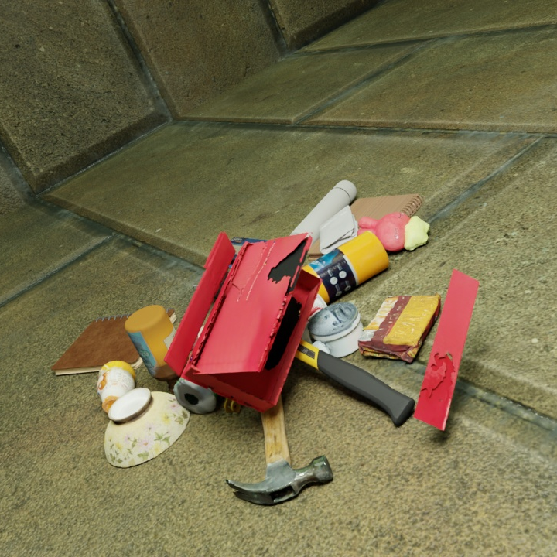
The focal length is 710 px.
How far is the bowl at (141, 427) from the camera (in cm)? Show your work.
Opposite edges: (106, 427), (185, 427)
True span across the view ≈ 12.3 cm
Span in pixels = 185 − 106 = 79 px
Distance from the camera = focal length × true span ÷ span in pixels = 710 × 12.3 ÷ 79 = 110.5 cm
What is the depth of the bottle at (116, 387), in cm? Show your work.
Opposite edges: (107, 362), (107, 413)
True span across the view ≈ 8.7 cm
Span in pixels = 413 − 362 = 51 px
Distance from the camera = focal length × true span ÷ span in pixels = 710 × 8.7 ÷ 51 = 121.1 cm
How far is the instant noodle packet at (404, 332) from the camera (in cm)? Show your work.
Opposite edges: (361, 354), (439, 296)
True span across the view ≈ 14.5 cm
Span in pixels = √((439 − 361)² + (354 − 296)²) = 97 px
Distance from the camera = focal length × true span ÷ span in pixels = 710 × 14.5 ÷ 97 = 106.1 cm
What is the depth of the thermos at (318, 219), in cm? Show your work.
Opposite edges: (345, 180), (294, 235)
True span across the view ≈ 15.8 cm
Span in pixels = √((345 − 294)² + (235 − 180)²) = 75 px
Distance from the camera = focal length × true span ÷ span in pixels = 710 × 15.8 ÷ 75 = 149.6 cm
